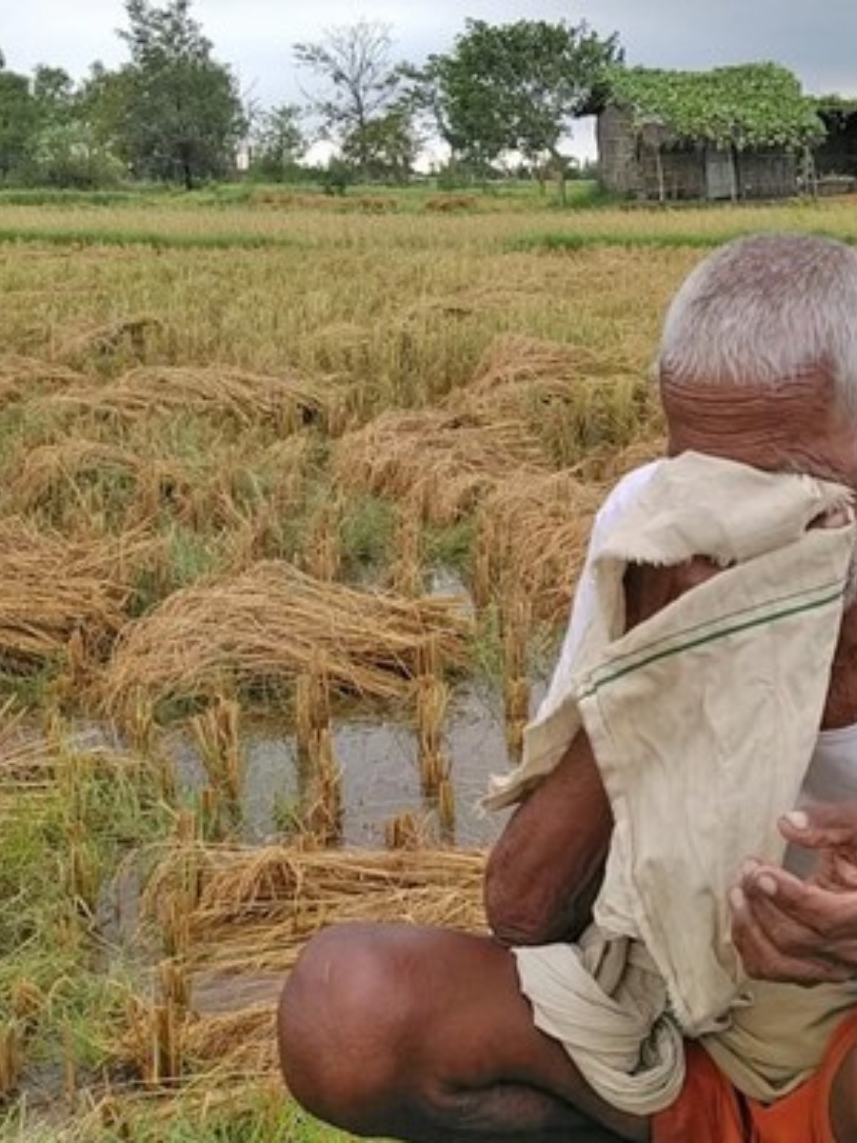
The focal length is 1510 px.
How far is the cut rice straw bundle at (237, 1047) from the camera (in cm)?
231.8
